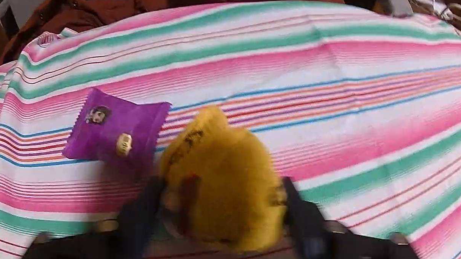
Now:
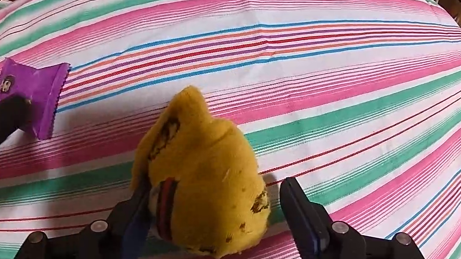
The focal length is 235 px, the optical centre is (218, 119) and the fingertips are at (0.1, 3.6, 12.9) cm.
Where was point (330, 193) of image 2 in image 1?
[410, 225]
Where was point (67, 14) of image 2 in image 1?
[158, 52]
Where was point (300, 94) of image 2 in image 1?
[385, 141]
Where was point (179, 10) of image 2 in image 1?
[276, 61]
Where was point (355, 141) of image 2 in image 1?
[427, 178]
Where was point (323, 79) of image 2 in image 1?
[400, 126]
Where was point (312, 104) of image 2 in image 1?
[395, 149]
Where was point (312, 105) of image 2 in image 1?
[395, 149]
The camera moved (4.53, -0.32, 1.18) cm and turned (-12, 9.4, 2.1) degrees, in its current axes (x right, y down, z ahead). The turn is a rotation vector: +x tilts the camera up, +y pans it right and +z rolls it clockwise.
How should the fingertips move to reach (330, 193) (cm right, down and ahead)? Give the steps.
Same point in image 1: (410, 225)
Lens distortion: too large to triangulate
Depth by eye ≈ 13.0 cm
Right of the camera ≈ 7.1 cm
Down from the camera ≈ 4.6 cm
Offset = (right, down, depth) - fingertips = (7.1, 4.6, 13.0) - (0.1, 3.6, 12.9) = (7.0, 1.0, 0.1) cm
Would the fingertips close on that exact spot? no
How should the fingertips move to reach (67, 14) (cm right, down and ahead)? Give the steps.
Same point in image 1: (158, 52)
Lens distortion: too large to triangulate
Depth by eye ≈ 16.0 cm
Right of the camera ≈ -13.3 cm
Down from the camera ≈ -9.3 cm
Offset = (right, down, depth) - fingertips = (-13.3, -9.3, 16.0) - (0.1, 3.6, 12.9) = (-13.4, -12.9, 3.1) cm
Would the fingertips close on that exact spot? no
